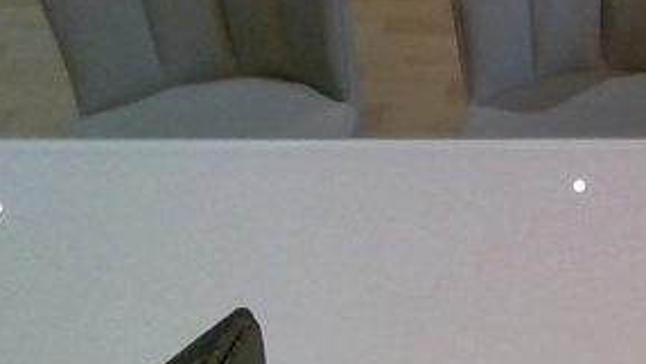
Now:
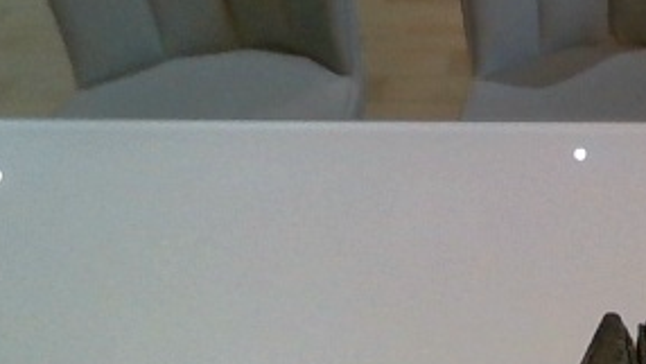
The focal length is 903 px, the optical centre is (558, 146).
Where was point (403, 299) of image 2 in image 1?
[394, 309]
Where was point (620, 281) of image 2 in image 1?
[604, 291]
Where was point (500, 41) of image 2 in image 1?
[494, 67]
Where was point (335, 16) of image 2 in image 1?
[333, 44]
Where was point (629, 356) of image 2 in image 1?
on the gripper
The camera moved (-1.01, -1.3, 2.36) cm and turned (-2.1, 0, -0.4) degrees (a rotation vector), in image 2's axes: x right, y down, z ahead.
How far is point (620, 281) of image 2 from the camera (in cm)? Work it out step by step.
Same point in image 1: (604, 291)
Lens distortion: small
Corrected for the turn = (604, 291) rotated by (2.1, 0, 0.4) degrees = (603, 258)
Parallax in y = 258 - 281 = -23 px
Pixels from centre = 258 - 146 = 112 px
Depth = (focal length * move down - pixels from centre * move ahead) / parallax = (903 * (-1.3) - 112 * 2.36) / (-23) = (-1173.9 - 264.32) / (-23) = -1438.22 / (-23) = 62.5 cm
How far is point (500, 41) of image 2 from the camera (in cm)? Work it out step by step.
Same point in image 1: (494, 67)
Lens distortion: small
Corrected for the turn = (494, 67) rotated by (2.1, 0, 0.4) degrees = (494, 33)
Parallax in y = 33 - 41 = -8 px, too small to triangulate
Depth by eye ~ 126.2 cm
